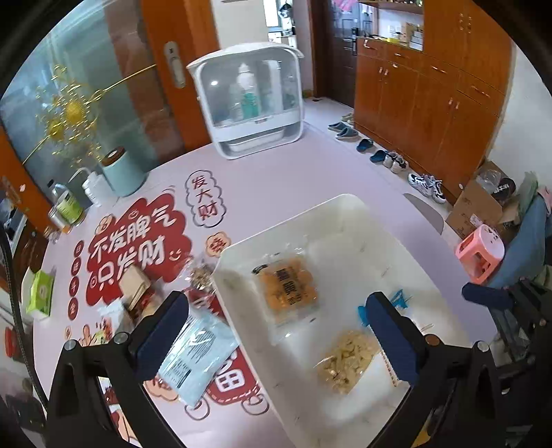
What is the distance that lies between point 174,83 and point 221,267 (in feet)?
1.839

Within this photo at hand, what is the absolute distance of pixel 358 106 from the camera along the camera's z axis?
1.749m

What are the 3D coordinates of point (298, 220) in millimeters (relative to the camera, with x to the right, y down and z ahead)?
(35, -19, 307)

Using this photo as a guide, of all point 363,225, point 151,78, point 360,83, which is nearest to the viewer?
point 363,225

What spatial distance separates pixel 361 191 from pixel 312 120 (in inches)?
84.18

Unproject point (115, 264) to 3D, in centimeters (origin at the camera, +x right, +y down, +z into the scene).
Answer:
(-37.0, 7.3, 38.8)

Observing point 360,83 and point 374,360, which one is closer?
point 374,360

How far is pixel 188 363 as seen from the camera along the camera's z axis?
0.244m

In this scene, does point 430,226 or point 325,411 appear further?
point 430,226

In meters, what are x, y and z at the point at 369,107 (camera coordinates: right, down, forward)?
(0.916, -1.215, 1.637)

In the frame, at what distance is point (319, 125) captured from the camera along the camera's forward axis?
2088 mm

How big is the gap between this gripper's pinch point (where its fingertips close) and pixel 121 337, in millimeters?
93

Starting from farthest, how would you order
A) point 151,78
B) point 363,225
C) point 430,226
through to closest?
1. point 151,78
2. point 430,226
3. point 363,225

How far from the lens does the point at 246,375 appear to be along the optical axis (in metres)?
0.254

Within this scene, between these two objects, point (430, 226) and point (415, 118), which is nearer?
point (430, 226)

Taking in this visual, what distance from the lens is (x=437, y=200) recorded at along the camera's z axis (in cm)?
128.1

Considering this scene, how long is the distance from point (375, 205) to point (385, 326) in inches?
14.81

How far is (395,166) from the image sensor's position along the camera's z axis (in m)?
1.505

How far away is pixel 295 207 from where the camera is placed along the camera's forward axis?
42.7cm

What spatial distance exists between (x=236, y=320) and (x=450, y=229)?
5.347ft

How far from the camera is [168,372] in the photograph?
0.773 ft

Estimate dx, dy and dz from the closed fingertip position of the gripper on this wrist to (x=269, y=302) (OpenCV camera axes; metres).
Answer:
(-0.006, 0.058, 0.146)

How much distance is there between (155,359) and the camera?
0.224 feet

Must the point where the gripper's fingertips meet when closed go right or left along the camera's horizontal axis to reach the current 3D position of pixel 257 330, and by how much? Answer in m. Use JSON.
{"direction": "left", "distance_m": 0.024}

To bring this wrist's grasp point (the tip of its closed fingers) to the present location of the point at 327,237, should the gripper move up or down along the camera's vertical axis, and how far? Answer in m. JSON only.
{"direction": "up", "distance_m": 0.027}

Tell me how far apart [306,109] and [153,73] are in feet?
8.049

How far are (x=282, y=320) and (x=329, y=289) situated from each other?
0.095 meters
